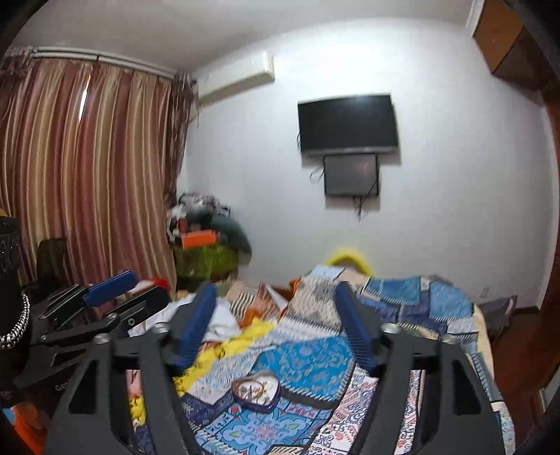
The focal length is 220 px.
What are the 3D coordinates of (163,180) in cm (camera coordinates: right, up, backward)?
(-109.4, 51.5, -193.6)

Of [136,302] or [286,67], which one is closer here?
[136,302]

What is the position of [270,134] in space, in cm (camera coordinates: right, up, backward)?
(-1.9, 82.6, -171.2)

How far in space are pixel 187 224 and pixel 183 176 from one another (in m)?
0.802

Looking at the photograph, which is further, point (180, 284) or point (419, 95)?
point (180, 284)

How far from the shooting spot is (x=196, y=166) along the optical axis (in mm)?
2166

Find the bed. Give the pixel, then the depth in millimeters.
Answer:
(413, 315), 638 millimeters

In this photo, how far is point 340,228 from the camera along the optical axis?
1.582m

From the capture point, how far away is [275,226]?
1835 mm

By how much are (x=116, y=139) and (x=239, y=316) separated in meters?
1.811

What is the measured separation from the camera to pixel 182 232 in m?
1.707

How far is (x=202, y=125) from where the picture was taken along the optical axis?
2.052 meters

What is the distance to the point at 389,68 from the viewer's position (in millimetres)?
1130

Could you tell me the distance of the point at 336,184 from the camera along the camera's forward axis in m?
1.465

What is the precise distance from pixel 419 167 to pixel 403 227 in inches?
17.66

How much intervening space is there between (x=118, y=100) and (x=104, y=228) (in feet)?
3.963

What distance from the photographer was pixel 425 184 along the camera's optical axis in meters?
1.216

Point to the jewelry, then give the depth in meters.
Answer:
[252, 389], 0.356 meters

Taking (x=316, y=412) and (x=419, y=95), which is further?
(x=419, y=95)
